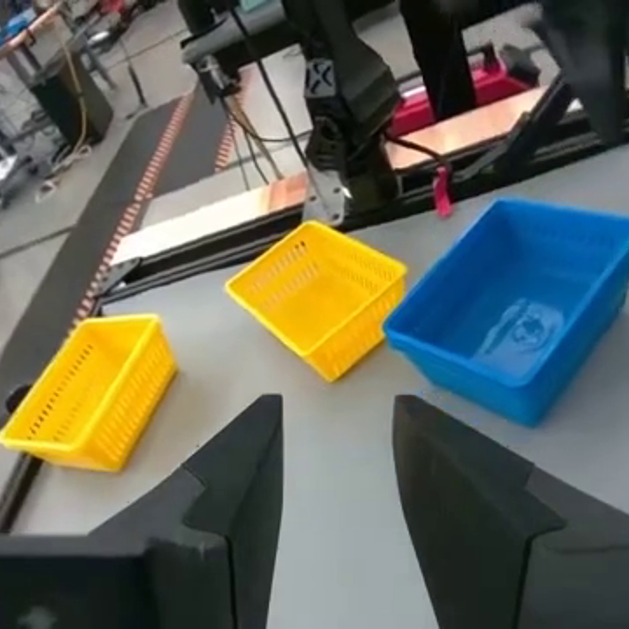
(1) how far away is the top blue basket near column 498, row 324 from the camera in this shot
Solution: 43.7 cm
(2) Estimate the left/right move needed to align the gripper with the top blue basket near column 498, row 324.
Solution: Right: 15.2 cm
